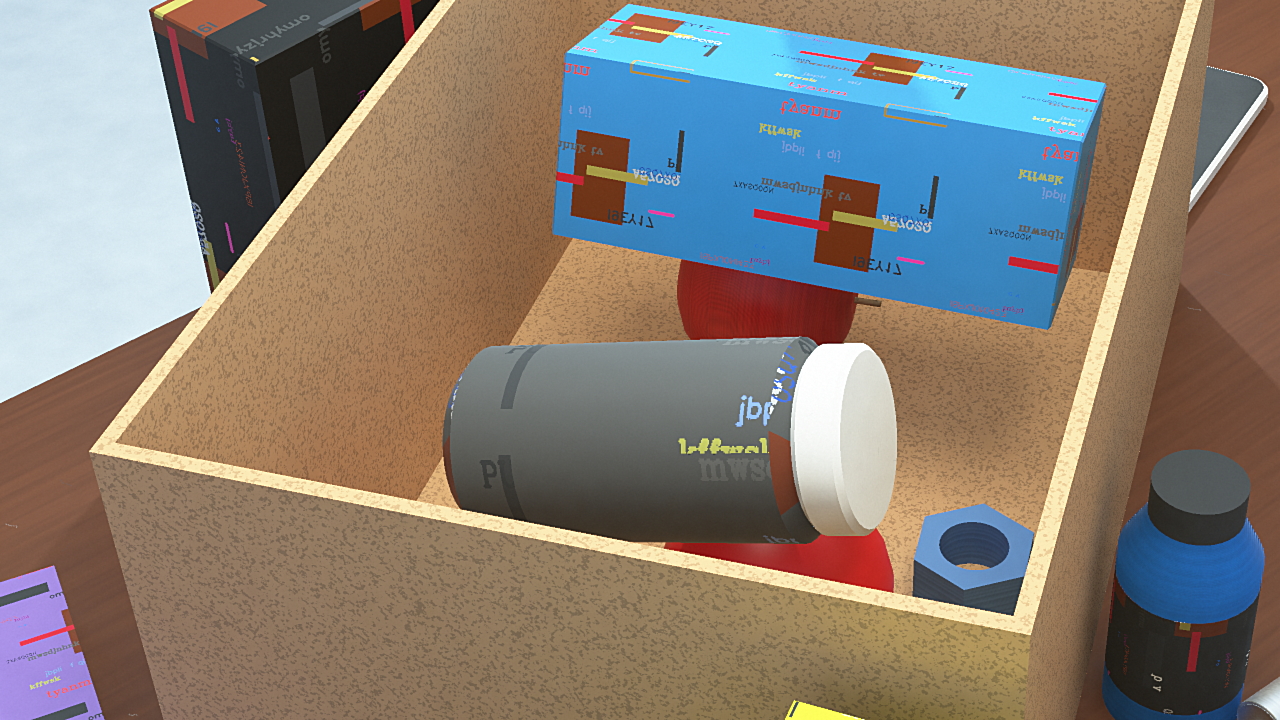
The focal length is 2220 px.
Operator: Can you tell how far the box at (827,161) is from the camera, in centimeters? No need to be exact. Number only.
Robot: 76
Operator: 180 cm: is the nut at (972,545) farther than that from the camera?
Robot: no
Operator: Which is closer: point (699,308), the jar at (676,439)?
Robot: jar at (676,439)
